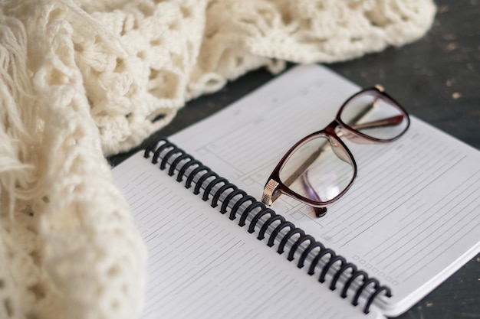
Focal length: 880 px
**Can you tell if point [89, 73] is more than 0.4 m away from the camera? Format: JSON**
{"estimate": true}

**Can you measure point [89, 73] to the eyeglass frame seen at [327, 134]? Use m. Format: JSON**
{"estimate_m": 0.171}

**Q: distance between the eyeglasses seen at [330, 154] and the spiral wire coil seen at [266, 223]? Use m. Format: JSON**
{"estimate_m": 0.097}

